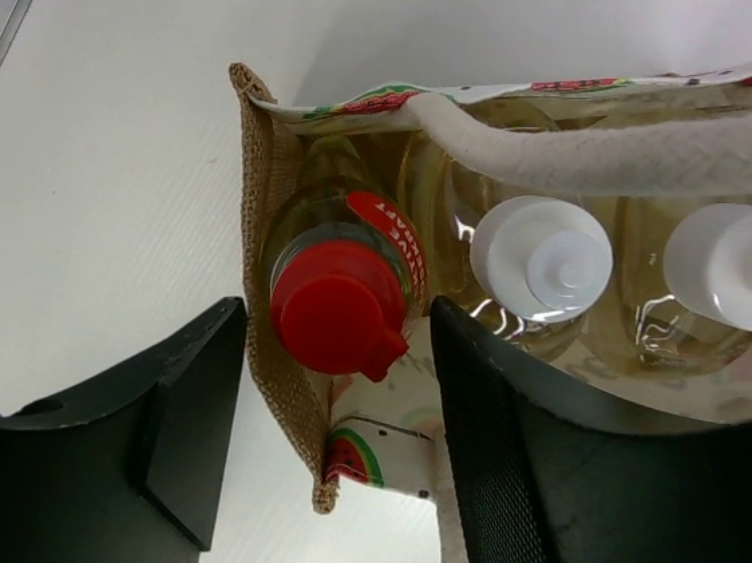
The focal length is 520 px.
Jaw opening for the white cap at pixel (539, 254) (cm)?
approx. 3.3 cm
Is the white cap at pixel (539, 254) nearer to the camera than the canvas bag, or the other way round?
the white cap
